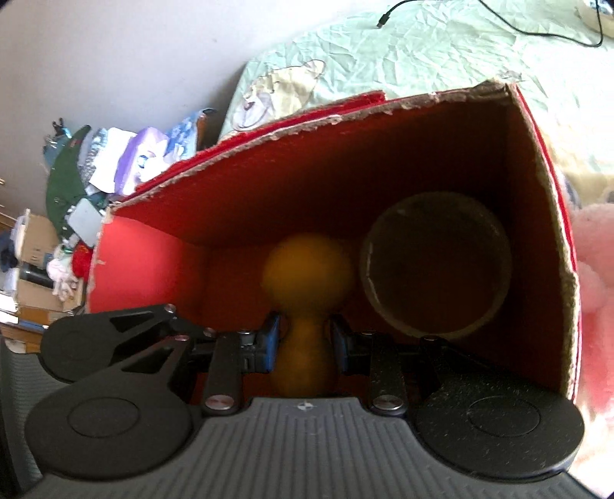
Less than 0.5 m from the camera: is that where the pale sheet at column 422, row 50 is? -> Yes
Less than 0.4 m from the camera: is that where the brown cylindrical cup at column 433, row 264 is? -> Yes
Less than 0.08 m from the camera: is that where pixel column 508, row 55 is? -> No
